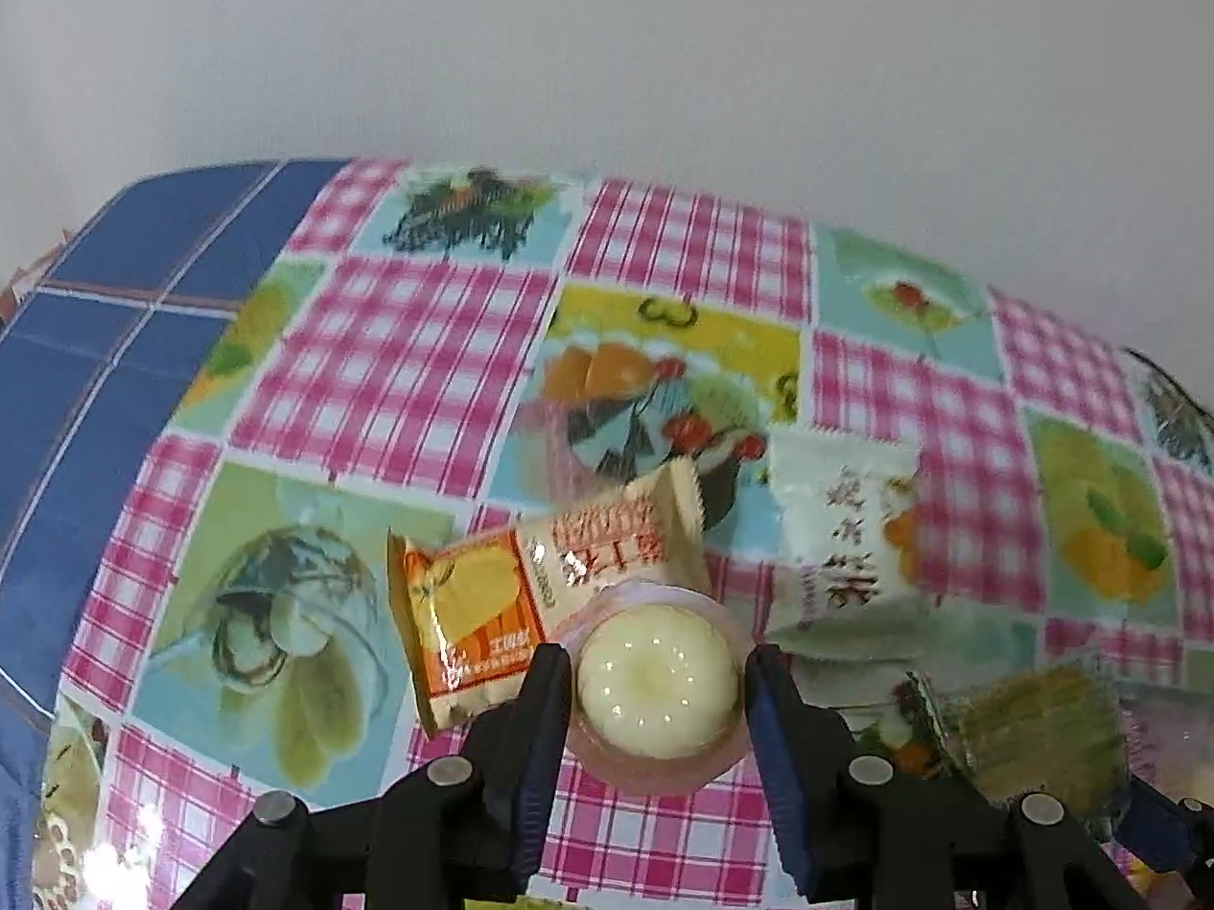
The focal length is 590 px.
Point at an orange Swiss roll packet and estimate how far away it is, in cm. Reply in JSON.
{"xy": [476, 602], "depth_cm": 16.8}
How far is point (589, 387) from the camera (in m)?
0.236
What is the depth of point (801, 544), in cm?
20.0
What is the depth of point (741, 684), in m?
0.109
